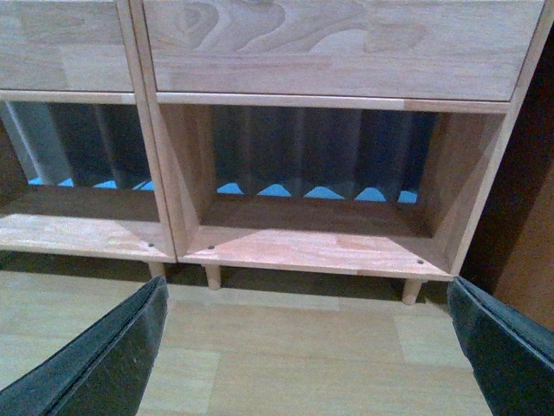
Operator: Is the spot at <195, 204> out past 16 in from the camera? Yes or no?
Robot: yes
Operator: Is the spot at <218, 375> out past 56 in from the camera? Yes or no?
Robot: no
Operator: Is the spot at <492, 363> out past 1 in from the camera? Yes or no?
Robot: yes
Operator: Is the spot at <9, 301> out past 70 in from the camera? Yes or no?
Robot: no
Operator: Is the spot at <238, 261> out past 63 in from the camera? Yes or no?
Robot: no
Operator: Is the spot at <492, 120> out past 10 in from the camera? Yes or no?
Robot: yes
